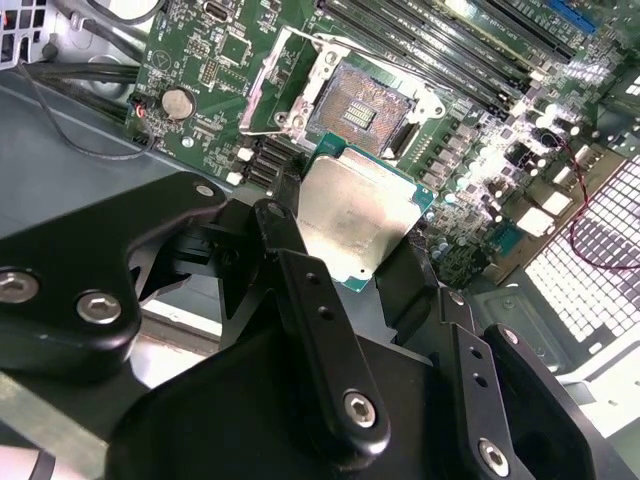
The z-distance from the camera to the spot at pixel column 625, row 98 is 10.1 inches.
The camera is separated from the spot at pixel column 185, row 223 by 3.8 inches.
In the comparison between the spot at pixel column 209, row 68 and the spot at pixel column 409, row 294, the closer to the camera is the spot at pixel column 409, row 294.
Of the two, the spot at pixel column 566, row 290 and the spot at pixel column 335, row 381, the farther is the spot at pixel column 566, row 290.
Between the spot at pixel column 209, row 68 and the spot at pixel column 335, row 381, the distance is 9.7 inches.
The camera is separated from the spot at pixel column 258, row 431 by 2.4 inches.
